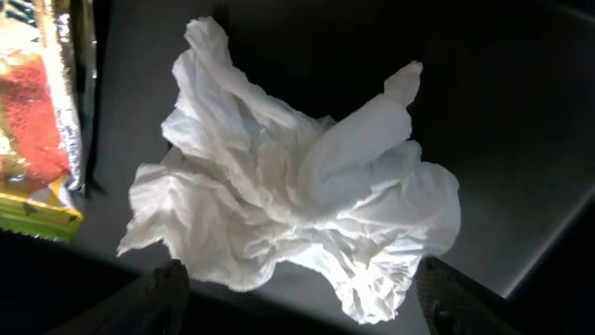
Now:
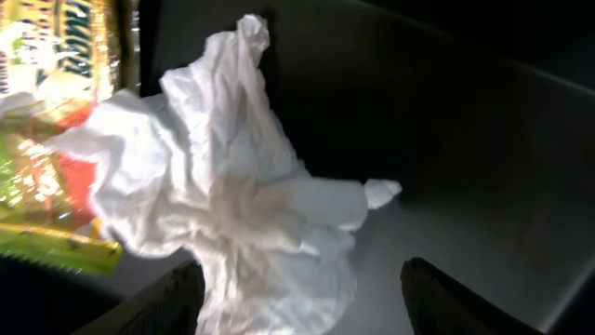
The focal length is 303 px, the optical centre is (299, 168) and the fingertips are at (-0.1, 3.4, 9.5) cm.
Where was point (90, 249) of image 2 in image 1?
[48, 215]
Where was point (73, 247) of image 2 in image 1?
[29, 212]
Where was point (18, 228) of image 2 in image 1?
out of view
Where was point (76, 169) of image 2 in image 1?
[28, 130]
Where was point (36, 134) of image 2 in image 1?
out of view
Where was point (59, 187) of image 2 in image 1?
[10, 148]
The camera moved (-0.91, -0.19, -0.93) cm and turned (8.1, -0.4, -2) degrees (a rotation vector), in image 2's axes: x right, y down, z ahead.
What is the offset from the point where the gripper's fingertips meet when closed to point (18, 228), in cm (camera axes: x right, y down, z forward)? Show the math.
Match in image 1: out of view, so can't triangulate
Estimated depth ≈ 11.3 cm
Right of the camera = (x - centre x) × depth / focal length = (18 - 299) × 11.3 / 303 = -10.5 cm
Down from the camera = (y - centre y) × depth / focal length = (228 - 168) × 11.3 / 303 = 2.2 cm
Offset = (right, down, depth) - fingertips = (-10.5, 2.2, 11.3) - (-0.1, 3.4, 9.5) = (-10.4, -1.2, 1.8) cm
Between the fingers? no
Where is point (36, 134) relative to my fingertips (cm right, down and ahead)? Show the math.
Match in image 1: out of view, so can't triangulate
Estimated depth ≈ 11.2 cm
Right of the camera ≈ -9.9 cm
Down from the camera ≈ -1.3 cm
Offset = (right, down, depth) - fingertips = (-9.9, -1.3, 11.2) - (-0.1, 3.4, 9.5) = (-9.8, -4.7, 1.7) cm
Between the fingers? no
